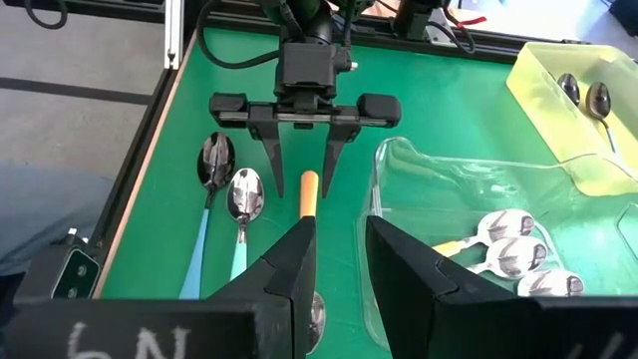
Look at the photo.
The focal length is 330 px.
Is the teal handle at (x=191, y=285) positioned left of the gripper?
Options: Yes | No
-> Yes
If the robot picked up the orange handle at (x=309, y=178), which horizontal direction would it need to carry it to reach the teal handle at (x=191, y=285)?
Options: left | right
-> left
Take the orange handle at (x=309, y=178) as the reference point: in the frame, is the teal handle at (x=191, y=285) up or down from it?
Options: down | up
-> down
